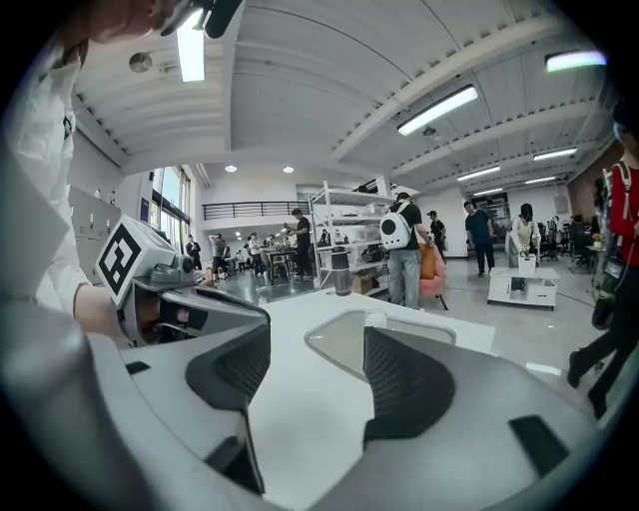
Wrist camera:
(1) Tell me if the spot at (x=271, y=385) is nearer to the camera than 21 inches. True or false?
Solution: True.
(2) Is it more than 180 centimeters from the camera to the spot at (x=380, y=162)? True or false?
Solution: True.
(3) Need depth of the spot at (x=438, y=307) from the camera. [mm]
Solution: 1723 millimeters.
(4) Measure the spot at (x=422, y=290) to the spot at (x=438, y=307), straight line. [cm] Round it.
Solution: 39 centimeters.
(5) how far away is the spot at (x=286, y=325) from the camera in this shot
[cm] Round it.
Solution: 51 centimeters.
